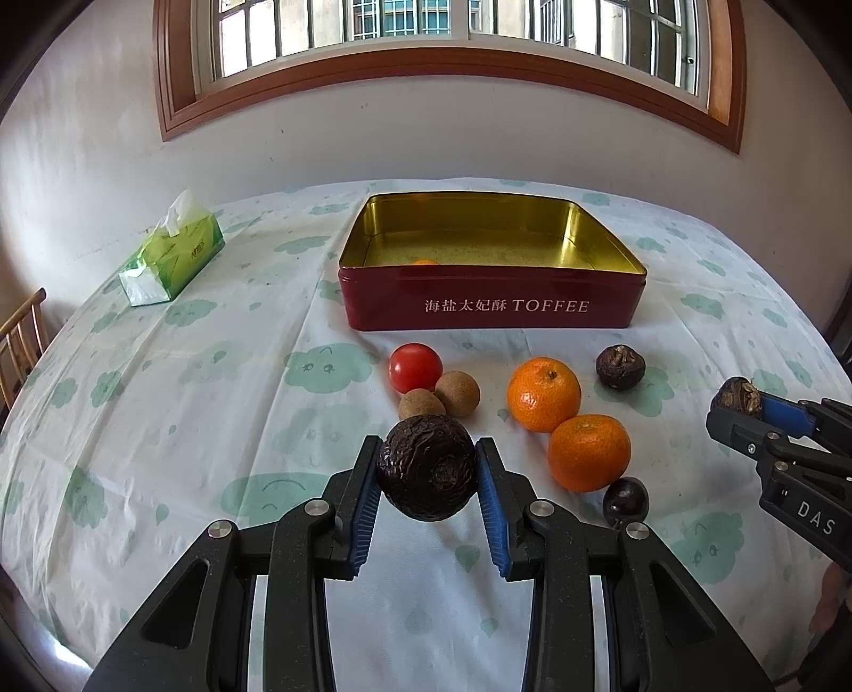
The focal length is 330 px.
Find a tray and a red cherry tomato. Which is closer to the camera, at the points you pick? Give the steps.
Tray: pixel (477, 234), depth ≈ 35.2 cm
Red cherry tomato: pixel (415, 366), depth ≈ 17.9 cm
Depths: 17.9 < 35.2
Answer: red cherry tomato
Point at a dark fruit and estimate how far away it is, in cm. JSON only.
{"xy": [427, 457], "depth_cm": 10.0}
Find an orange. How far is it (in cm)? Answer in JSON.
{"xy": [590, 447], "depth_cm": 12.8}
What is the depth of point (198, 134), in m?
0.52
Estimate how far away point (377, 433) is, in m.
0.18
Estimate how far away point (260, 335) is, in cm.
23.7
